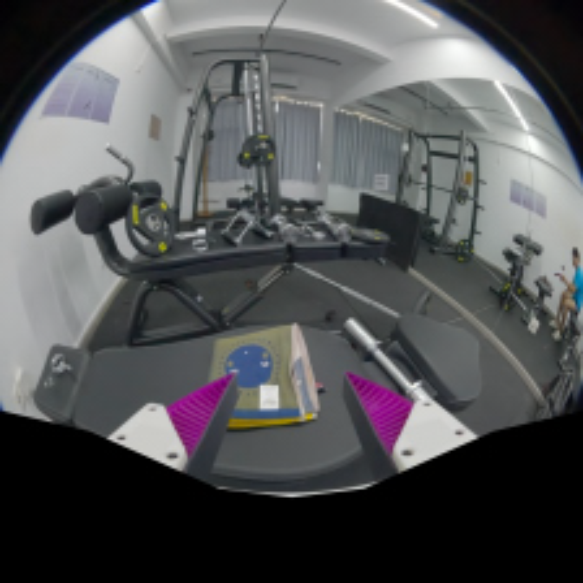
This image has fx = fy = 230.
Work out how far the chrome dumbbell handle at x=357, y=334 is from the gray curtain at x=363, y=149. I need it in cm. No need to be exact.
515 cm

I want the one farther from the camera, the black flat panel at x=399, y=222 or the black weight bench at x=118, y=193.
the black flat panel

